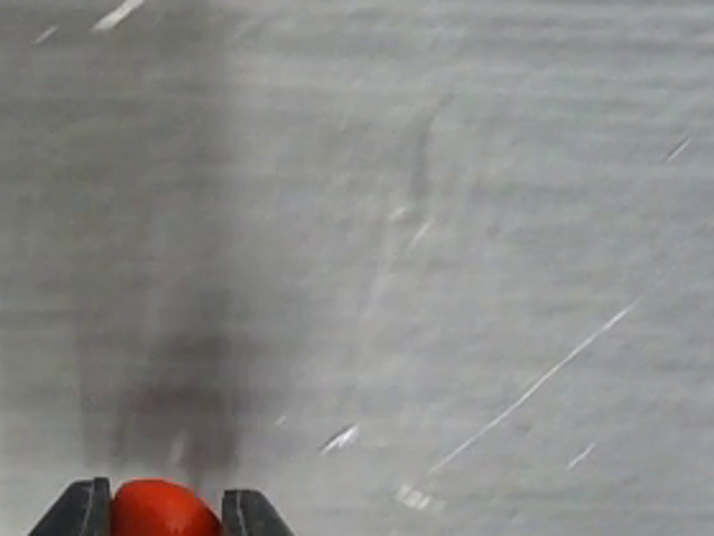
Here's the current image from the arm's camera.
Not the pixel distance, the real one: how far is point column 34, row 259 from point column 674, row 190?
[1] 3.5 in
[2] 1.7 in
1
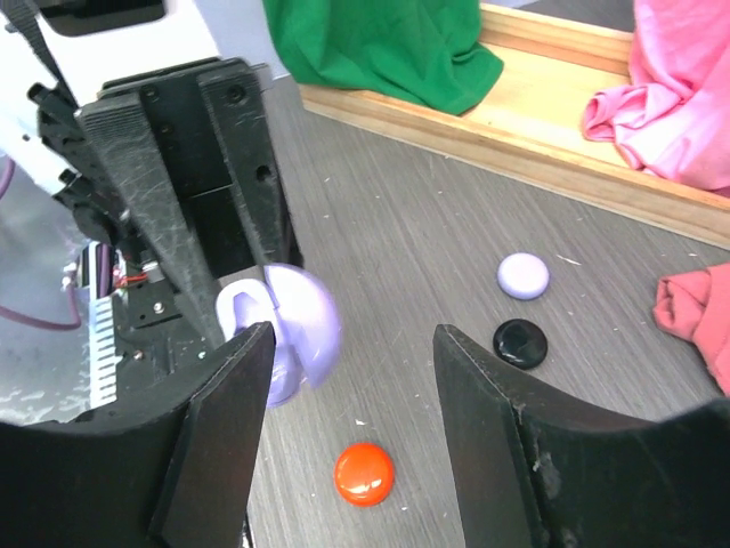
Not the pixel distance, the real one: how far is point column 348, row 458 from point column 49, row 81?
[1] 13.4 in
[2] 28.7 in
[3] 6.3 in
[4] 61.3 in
1
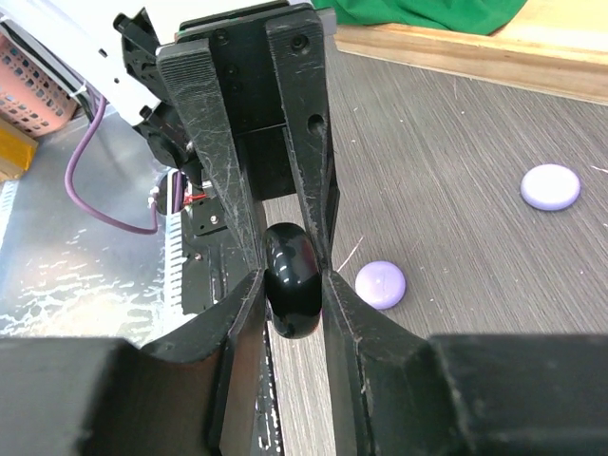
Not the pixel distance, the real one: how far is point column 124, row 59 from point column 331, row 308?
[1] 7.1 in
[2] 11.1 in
2
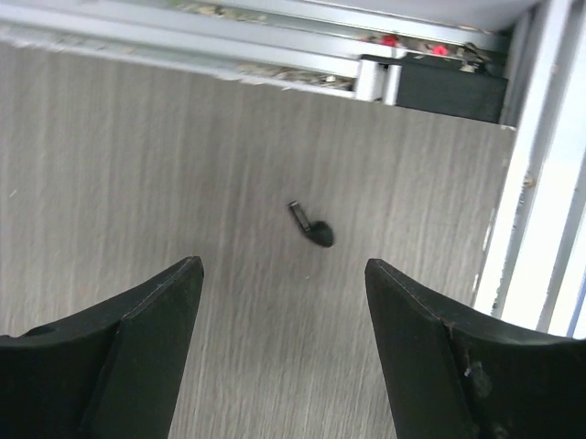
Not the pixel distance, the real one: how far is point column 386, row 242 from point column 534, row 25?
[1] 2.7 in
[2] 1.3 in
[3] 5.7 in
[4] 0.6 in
3
